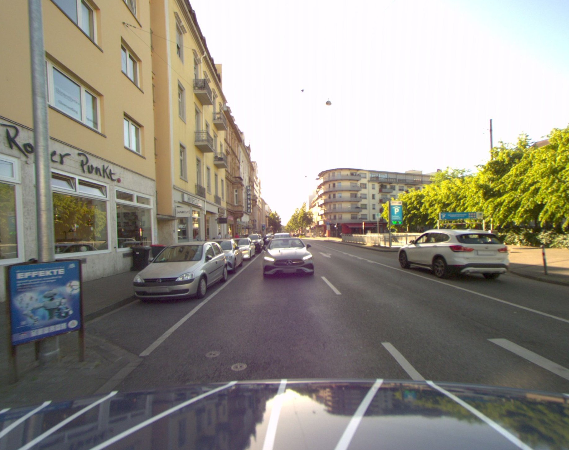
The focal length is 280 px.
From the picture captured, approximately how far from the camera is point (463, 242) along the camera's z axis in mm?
8153

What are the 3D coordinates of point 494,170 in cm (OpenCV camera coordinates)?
(1714, -442, 2335)

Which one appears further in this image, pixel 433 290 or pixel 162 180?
pixel 162 180

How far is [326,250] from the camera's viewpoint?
2701 cm

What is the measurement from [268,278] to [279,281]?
39 cm

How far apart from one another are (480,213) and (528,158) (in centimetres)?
767

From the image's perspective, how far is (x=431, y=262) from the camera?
30.7ft

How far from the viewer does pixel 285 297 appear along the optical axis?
779cm

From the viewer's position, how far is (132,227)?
14308 mm

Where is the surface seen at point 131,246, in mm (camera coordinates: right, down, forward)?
(-7530, 1093, 13819)

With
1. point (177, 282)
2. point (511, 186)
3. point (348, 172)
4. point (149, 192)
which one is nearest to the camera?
point (177, 282)

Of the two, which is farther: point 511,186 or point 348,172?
point 348,172

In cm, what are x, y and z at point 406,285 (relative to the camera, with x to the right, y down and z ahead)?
(398, 198, 920)

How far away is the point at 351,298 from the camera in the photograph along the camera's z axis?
7386mm

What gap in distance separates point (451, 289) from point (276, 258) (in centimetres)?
549

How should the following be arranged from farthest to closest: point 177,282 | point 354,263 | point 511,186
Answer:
1. point 511,186
2. point 354,263
3. point 177,282

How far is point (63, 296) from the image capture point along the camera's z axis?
331 centimetres

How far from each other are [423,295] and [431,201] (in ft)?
111

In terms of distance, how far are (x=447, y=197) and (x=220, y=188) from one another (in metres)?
27.1

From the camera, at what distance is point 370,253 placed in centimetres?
2381

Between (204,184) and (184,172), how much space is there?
4258mm

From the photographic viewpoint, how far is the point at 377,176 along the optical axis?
79.6 metres

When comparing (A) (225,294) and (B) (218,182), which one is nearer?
(A) (225,294)
